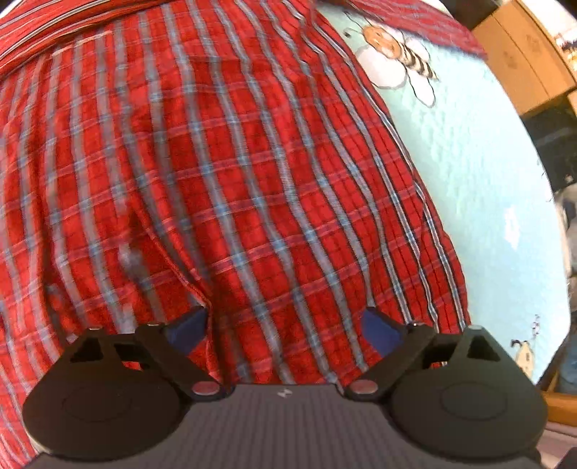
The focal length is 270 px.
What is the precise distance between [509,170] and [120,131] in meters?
0.405

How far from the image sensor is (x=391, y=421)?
47 millimetres

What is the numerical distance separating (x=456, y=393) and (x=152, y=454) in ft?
0.231

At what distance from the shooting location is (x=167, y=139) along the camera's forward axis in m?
0.150

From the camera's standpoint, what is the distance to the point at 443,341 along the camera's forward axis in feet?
0.254

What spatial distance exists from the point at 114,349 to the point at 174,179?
10.8 centimetres

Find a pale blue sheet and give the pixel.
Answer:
(480, 173)

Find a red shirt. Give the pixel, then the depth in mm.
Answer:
(224, 173), 159 mm

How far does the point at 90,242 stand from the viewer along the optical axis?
0.425 feet

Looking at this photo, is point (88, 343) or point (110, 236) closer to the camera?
point (88, 343)

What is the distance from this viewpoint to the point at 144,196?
14.1 cm

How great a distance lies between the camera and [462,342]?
2.82 inches

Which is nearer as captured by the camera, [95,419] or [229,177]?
[95,419]

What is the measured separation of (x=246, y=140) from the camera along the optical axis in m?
0.165

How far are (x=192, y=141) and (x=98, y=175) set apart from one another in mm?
65

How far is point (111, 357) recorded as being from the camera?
0.215 ft

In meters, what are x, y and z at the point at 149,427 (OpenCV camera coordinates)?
(-0.030, 0.040, 0.043)

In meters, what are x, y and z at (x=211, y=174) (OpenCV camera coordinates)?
(-0.045, -0.043, 0.157)

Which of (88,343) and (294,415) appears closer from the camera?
(294,415)

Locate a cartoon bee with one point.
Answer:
[400, 54]
